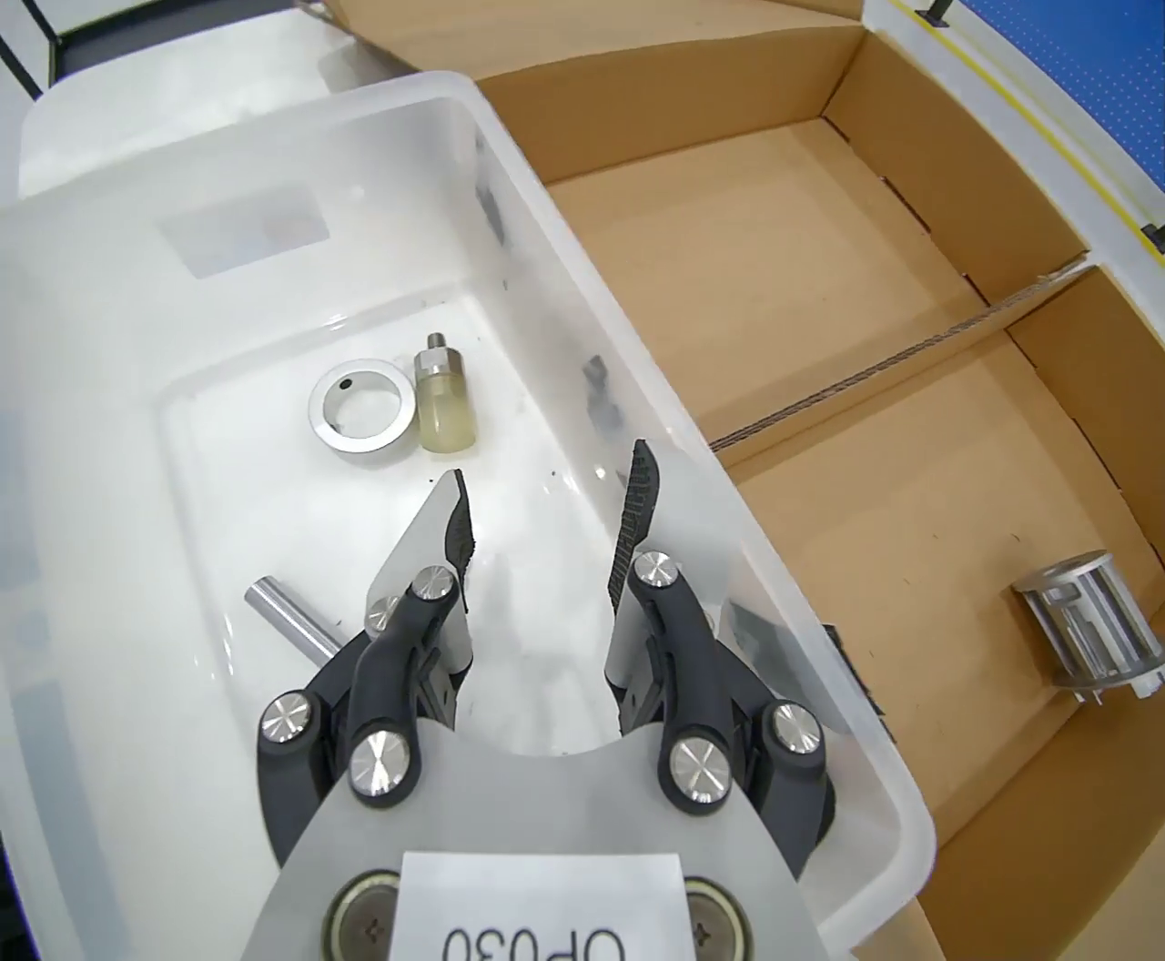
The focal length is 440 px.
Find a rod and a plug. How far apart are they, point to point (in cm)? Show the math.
Rod: at (291, 617), depth ≈ 17.9 cm
Plug: at (445, 406), depth ≈ 20.2 cm
Gap in the image plane ≈ 10.4 cm
Depth gap = 20.2 - 17.9 = 2.3 cm
Total distance = √(gap in the image plane² + depth gap²) = √(10.4² + 2.3²) = 10.7 cm
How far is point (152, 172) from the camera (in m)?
0.145
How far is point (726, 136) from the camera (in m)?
0.309
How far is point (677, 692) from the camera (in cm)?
6.9
